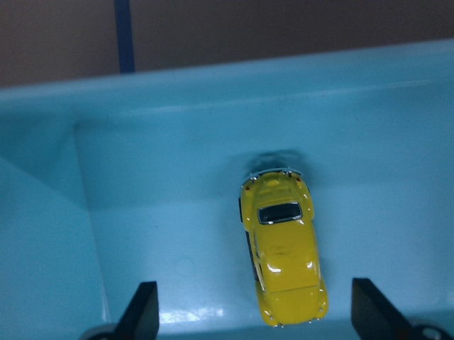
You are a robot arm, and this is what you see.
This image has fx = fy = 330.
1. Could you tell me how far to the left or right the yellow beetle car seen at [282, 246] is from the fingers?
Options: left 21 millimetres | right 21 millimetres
right 21 millimetres
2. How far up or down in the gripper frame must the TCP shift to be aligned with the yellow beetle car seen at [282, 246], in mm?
up 9 millimetres
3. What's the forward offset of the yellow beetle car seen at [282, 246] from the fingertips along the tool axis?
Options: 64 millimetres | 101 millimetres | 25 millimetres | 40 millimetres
40 millimetres
